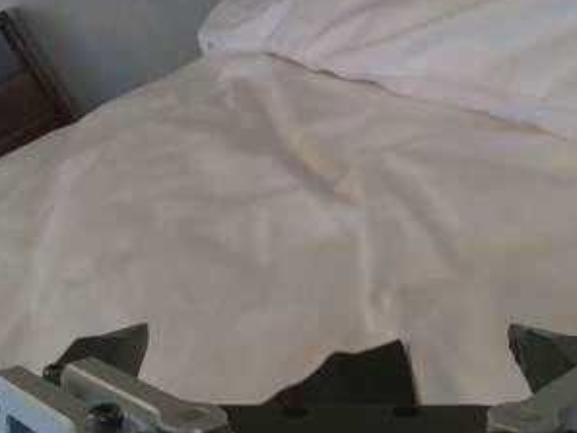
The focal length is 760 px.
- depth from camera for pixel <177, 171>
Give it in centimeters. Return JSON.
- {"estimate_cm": 78.8}
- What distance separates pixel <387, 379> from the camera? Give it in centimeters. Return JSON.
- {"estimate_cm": 36.4}
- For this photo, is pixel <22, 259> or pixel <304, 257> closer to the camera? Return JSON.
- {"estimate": "pixel <304, 257>"}
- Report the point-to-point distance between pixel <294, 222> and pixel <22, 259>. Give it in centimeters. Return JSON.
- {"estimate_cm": 36.7}
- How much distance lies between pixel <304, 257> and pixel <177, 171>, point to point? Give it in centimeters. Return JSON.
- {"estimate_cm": 29.1}
